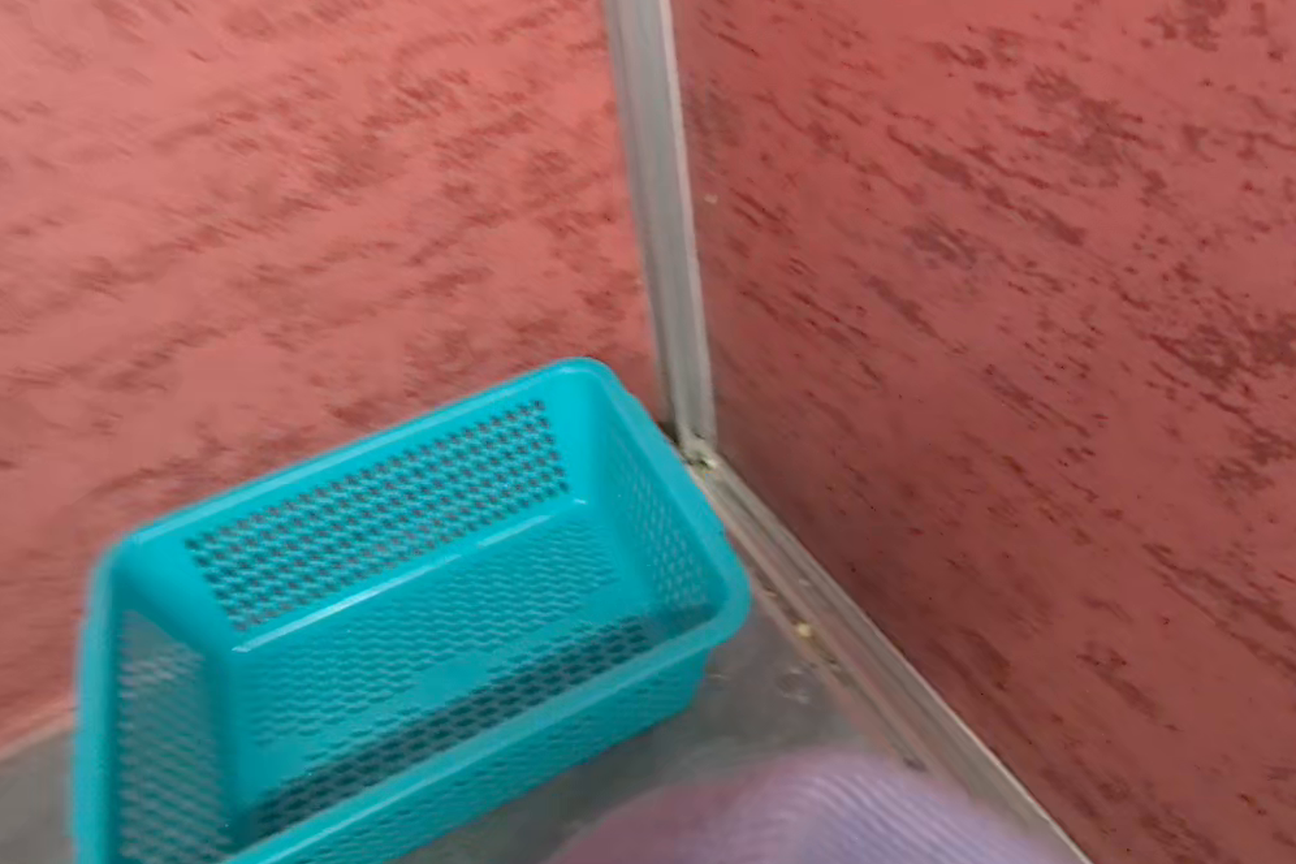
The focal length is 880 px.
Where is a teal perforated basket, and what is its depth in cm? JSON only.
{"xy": [448, 607], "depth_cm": 63.6}
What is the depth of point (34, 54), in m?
0.429
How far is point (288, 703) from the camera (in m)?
0.593
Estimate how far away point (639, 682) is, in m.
0.467
